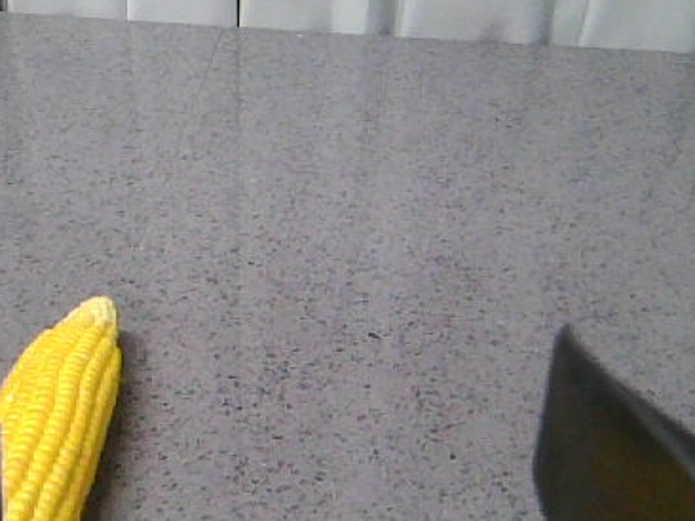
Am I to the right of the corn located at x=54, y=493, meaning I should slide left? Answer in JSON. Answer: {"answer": true}
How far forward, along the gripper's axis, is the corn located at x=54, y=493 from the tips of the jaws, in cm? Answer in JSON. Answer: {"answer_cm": 15.7}
